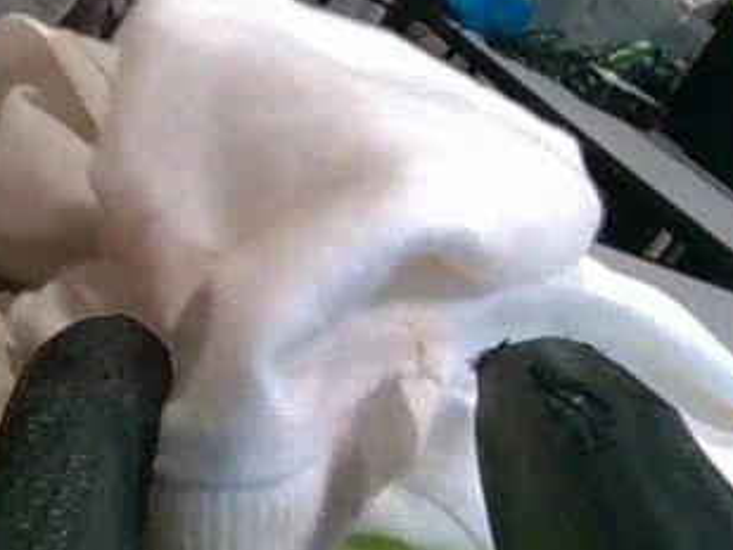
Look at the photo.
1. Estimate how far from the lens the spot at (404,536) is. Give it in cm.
It's about 12.7 centimeters away.
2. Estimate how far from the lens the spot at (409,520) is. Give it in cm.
It's about 12.5 centimeters away.
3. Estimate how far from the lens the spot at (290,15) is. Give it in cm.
It's about 13.8 centimeters away.
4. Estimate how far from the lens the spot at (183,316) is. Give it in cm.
It's about 9.4 centimeters away.
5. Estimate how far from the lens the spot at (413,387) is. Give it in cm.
It's about 10.7 centimeters away.
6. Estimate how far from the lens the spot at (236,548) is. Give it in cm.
It's about 9.3 centimeters away.
